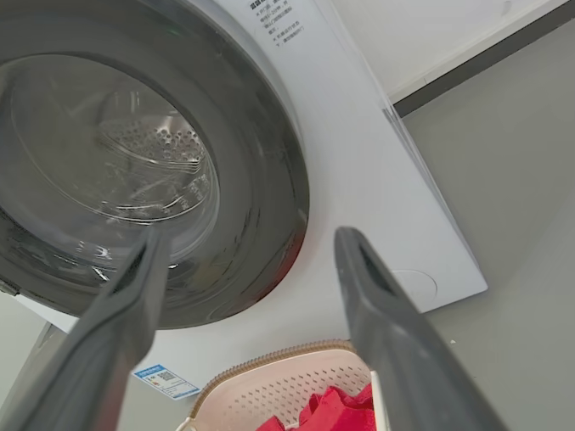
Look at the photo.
* **farther from lens, the point at (396, 85) or the point at (224, 181):** The point at (396, 85).
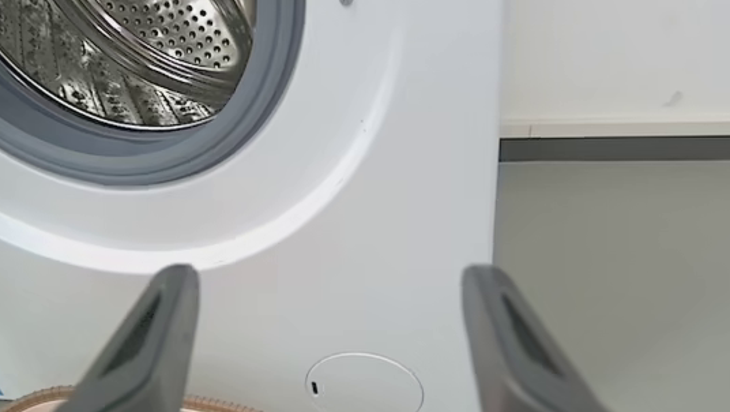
* **farther from lens, the point at (431, 41) or the point at (96, 180):** The point at (96, 180).
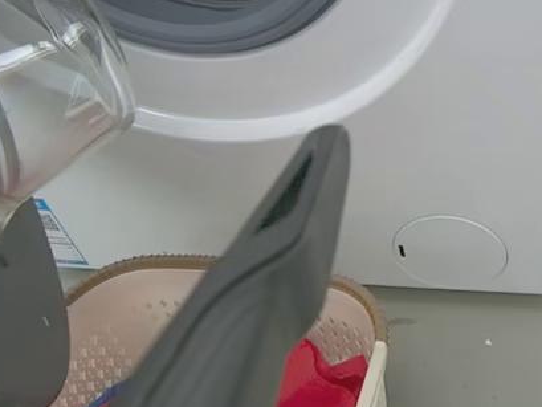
* **farther from lens, the point at (383, 159) or the point at (293, 216):** The point at (383, 159).
